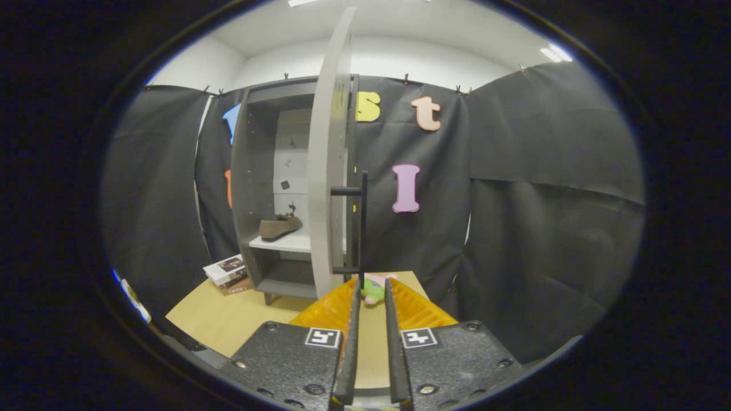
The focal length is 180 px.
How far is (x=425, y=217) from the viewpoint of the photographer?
1099mm

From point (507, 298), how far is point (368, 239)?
0.941m

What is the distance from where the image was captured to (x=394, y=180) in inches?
41.26

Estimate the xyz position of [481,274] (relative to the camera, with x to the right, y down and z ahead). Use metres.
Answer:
(0.681, 0.476, 0.914)

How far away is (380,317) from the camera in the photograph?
24.18 inches

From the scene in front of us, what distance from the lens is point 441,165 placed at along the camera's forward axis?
1.065m

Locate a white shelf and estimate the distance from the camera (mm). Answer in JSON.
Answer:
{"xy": [282, 243], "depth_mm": 571}

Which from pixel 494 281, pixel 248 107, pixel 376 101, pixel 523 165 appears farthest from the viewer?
pixel 376 101

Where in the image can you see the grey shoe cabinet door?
[328, 172]

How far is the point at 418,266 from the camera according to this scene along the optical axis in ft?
3.790

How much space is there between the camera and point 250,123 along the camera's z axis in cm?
48.0

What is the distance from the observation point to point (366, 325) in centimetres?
56.3

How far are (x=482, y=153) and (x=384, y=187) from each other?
0.678m

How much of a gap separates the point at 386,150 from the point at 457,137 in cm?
50.4

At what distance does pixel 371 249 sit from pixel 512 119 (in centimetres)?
123.7

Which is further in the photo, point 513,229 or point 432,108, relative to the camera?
point 432,108

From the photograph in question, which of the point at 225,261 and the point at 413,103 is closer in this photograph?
the point at 225,261

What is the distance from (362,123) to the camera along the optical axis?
0.969 meters

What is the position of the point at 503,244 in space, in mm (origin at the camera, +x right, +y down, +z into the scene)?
(724, 230, 788)

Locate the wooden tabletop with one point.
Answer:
(228, 319)
